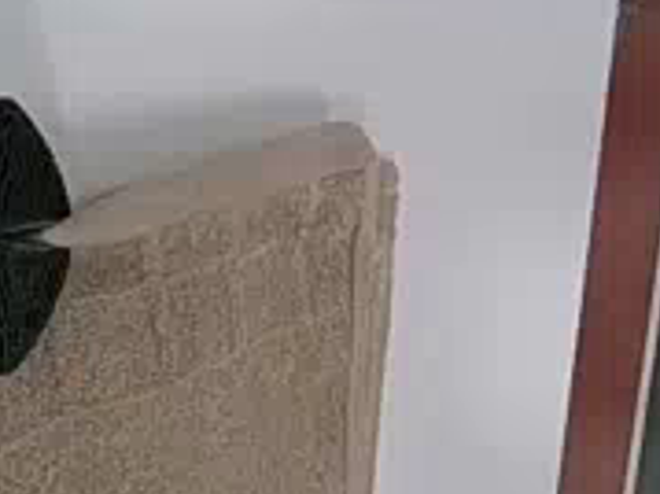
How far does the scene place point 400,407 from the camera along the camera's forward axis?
0.360m

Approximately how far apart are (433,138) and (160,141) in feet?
0.440

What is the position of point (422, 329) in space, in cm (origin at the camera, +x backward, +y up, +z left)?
(-36.2, -3.7, -4.2)

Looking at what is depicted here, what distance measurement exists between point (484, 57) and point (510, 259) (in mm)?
107

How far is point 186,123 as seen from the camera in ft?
0.835

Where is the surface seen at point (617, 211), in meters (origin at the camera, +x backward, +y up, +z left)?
(-2.583, 0.114, -0.934)

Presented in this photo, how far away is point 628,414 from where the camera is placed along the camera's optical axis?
9.866 ft

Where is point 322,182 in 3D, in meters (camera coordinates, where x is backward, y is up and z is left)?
(-0.271, 0.022, 0.002)

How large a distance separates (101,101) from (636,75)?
250.2 cm

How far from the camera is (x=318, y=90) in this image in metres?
0.290

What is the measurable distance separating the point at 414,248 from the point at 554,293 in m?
0.132

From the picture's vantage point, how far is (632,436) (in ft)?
10.061

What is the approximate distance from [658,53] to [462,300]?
2464mm

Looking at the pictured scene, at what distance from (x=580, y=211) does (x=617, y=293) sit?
2431mm

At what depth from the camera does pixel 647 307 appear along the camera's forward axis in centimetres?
291.7

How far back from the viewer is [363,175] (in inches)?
11.09

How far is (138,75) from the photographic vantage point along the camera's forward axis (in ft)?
0.783

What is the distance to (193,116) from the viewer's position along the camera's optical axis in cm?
25.6
